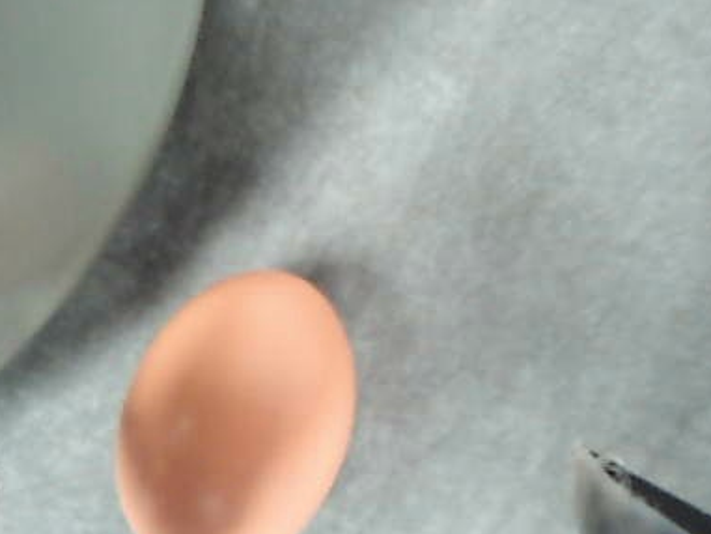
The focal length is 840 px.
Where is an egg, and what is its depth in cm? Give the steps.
Location: (237, 422)
Edge pixels: (137, 373), (338, 473)
Span in the image = √((338 - 137)² + (473 - 373)²) = 225 px
Actual span ≈ 4.2 cm
Depth = focal length × actual span / span in the image = 840 × 4.2 / 225 = 15.7 cm
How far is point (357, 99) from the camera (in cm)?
19.2
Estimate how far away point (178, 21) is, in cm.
15.2
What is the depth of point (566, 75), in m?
0.184
